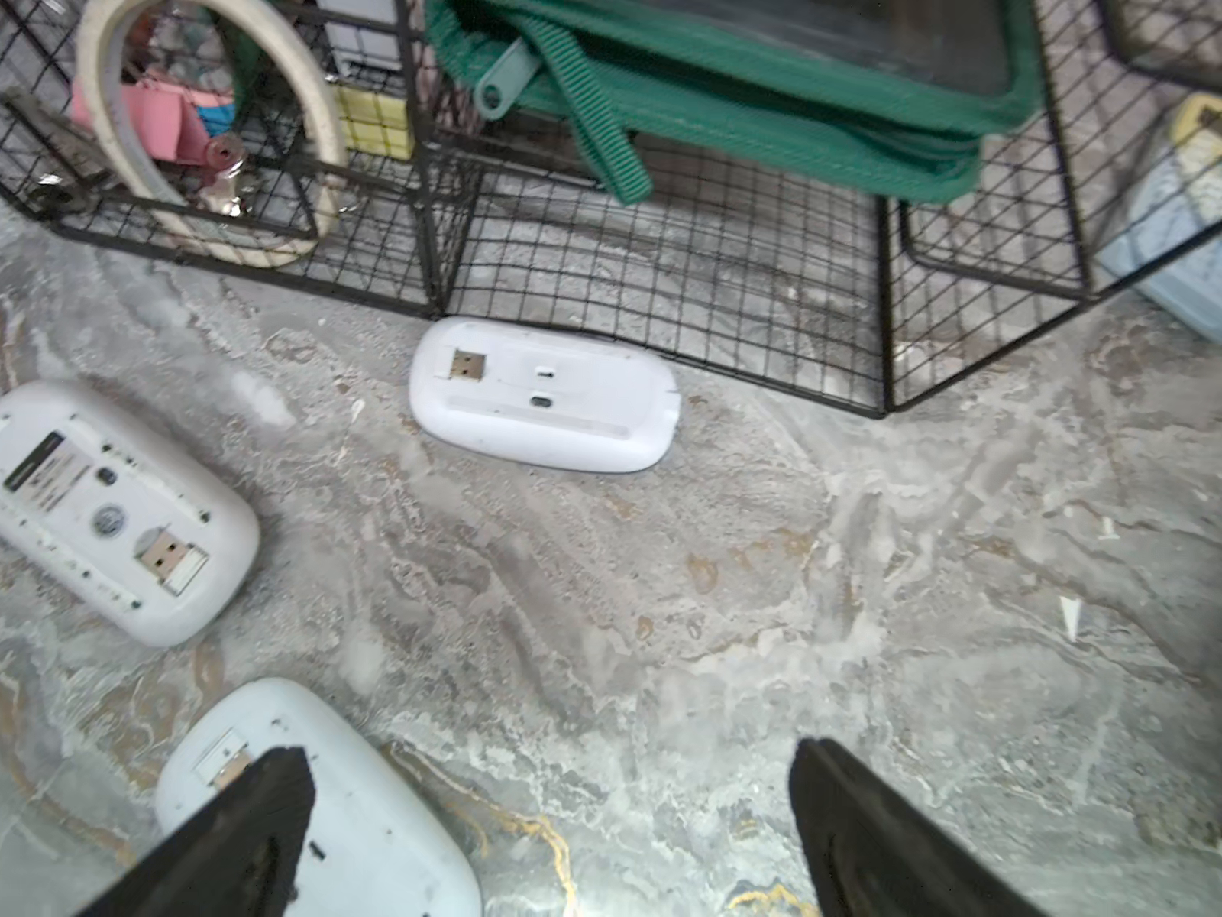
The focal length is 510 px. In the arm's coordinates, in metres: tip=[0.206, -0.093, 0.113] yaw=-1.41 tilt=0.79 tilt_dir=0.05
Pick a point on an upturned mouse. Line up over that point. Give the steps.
Upturned mouse: pixel (339, 825)
Where the gripper would land: (522, 702)
Error right in the image ~ -0.057 m
Error up in the image ~ -0.030 m
Image right, in the arm's axes = (cos(yaw), sin(yaw)) = (cos(-1.41), sin(-1.41)) = (0.160, -0.987)
Image up, in the arm's axes = (-sin(yaw), cos(yaw)) = (0.987, 0.160)
Move = error right * image right + error up * image up = -0.057 * (0.160, -0.987) + (-0.030) * (0.987, 0.160) = (-0.039, 0.051) m
Target = tip + move = (0.206, -0.093) + (-0.039, 0.051) = (0.167, -0.042) m
Length of the move = sqrt((-0.039)**2 + 0.051**2) = 0.064 m
Already lined up (within 0.02 m)? 0.064 >= 0.02, so no
